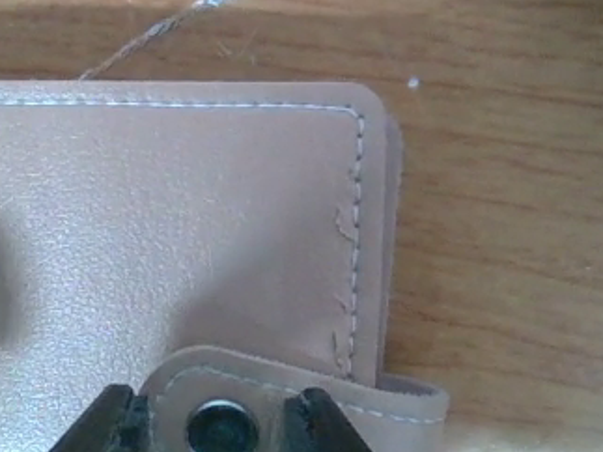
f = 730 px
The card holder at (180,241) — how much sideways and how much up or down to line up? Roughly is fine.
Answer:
0.01 metres left, 0.02 metres up
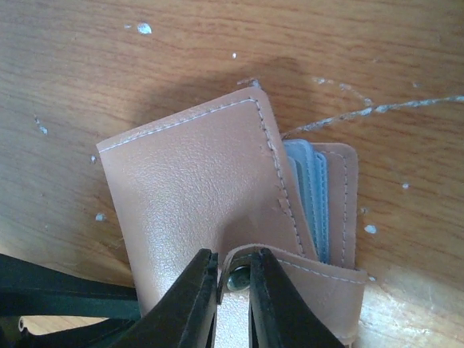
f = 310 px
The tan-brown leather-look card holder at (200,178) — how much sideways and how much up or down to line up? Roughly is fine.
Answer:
0.01 metres left, 0.02 metres up
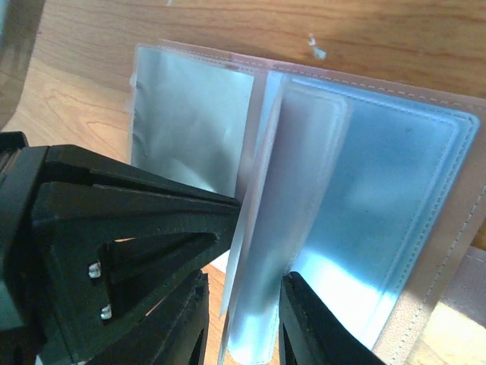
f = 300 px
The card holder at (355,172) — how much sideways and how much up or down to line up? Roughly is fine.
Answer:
0.04 metres right, 0.03 metres up
